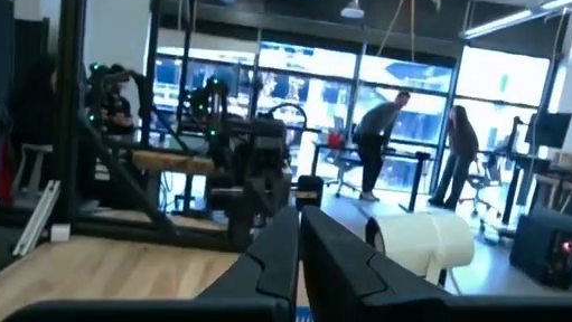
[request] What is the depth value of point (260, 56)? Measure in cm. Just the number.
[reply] 433.0
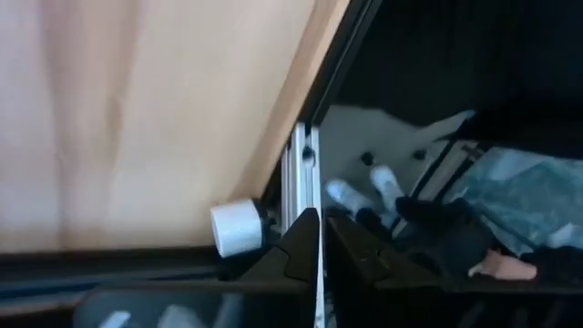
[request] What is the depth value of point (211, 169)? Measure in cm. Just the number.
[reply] 18.2
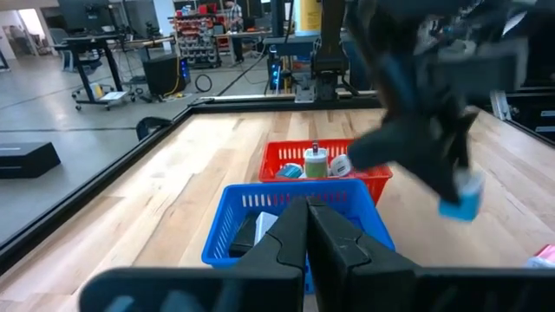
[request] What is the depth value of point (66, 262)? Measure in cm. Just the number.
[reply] 30.2
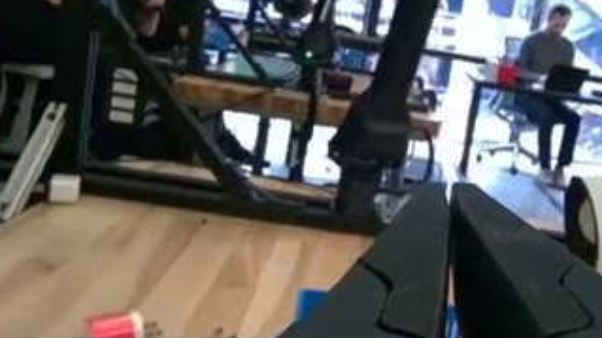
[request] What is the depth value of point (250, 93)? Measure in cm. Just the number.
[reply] 175.0
